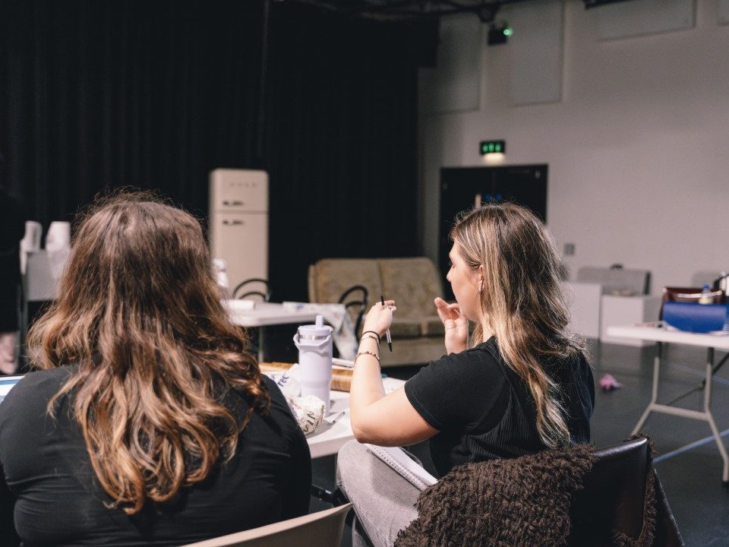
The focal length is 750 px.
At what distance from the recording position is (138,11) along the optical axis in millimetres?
7463

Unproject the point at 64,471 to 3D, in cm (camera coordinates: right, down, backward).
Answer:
(-40, 27, -101)

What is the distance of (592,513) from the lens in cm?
143

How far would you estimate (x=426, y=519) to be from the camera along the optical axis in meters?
1.41

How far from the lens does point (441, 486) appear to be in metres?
1.42

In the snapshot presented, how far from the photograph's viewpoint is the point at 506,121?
9.45 metres

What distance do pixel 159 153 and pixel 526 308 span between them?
6.81 m

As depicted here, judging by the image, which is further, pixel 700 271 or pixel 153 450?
pixel 700 271

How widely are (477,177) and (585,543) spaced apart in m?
8.55

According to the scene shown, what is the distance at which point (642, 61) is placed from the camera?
830cm

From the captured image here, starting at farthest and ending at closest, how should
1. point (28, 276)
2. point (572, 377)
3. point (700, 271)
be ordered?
point (700, 271), point (28, 276), point (572, 377)

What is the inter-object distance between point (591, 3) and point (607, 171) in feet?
6.13

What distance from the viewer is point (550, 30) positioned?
8.92 m

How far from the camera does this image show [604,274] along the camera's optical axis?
858cm

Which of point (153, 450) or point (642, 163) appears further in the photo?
point (642, 163)

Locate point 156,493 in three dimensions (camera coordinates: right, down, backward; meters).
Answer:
(-0.28, 0.30, -1.00)

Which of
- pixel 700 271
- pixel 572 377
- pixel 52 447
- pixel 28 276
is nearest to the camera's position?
pixel 52 447

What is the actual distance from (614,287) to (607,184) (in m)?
1.22

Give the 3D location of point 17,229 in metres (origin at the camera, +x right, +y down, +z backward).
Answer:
(-2.50, -0.32, -5.39)

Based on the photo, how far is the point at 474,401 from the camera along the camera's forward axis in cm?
150

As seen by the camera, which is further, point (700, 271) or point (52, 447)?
point (700, 271)

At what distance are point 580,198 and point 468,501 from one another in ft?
26.1

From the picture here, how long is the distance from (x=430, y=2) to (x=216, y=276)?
8.67 meters
